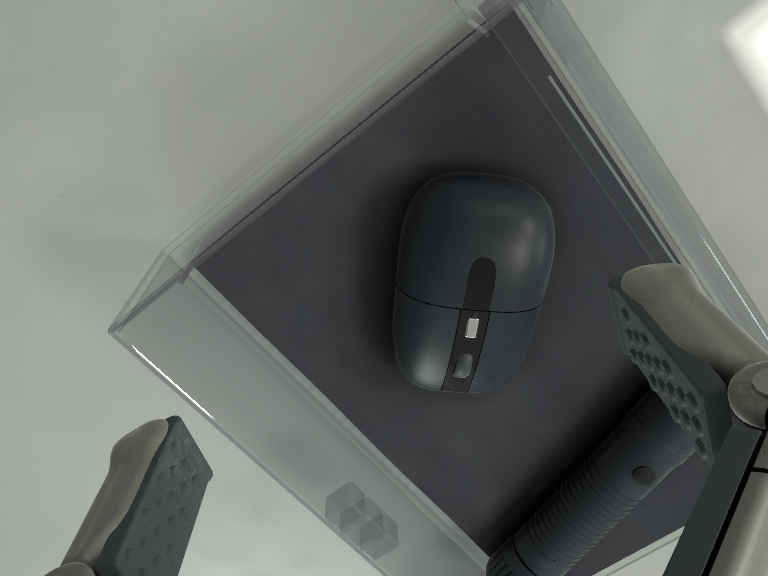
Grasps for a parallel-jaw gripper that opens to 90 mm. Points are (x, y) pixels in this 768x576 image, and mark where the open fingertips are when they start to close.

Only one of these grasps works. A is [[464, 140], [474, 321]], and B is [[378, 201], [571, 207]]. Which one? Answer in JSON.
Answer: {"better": "B", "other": "finger_hits_object"}

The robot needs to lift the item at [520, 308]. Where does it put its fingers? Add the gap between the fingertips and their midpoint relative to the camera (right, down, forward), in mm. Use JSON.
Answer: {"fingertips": [[369, 277], [561, 283]], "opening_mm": 82, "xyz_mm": [35, -3, 299]}

